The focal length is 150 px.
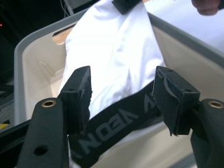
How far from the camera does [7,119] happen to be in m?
1.137

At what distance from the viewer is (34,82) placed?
219mm

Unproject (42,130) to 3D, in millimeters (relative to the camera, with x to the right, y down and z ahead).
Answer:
(-27, 18, 60)

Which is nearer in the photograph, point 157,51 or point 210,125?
point 210,125

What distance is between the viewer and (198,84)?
175 mm

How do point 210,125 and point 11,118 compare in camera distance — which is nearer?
point 210,125

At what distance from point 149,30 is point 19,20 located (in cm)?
148.1

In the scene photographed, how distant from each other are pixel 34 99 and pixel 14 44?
1.369 meters

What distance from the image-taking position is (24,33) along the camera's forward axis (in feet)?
4.460

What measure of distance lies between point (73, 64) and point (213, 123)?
212 mm

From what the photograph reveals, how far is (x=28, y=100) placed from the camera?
173 millimetres

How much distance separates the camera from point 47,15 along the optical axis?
1.562m

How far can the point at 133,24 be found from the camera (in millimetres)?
214

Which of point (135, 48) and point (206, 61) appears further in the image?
point (135, 48)

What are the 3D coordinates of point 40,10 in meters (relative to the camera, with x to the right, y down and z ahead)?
(-0.706, -0.727, 1.486)

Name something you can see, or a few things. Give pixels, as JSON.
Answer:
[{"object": "black lettered waistband", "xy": [121, 117]}]

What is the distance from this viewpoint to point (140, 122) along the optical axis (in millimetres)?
186
